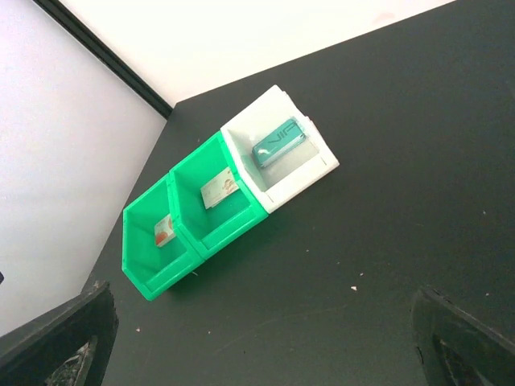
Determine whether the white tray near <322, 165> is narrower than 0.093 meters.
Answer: No
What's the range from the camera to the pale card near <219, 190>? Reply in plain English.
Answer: From where the picture was taken, the pale card near <219, 190> is about 56.5 centimeters away.
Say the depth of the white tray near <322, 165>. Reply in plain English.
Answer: The white tray near <322, 165> has a depth from the camera of 42.3 centimeters.
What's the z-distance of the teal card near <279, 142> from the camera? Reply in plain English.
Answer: The depth of the teal card near <279, 142> is 53.6 centimeters.
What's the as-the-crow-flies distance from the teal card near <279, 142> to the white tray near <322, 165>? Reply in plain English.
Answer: Straight-line distance, the teal card near <279, 142> to the white tray near <322, 165>: 13.2 centimeters.
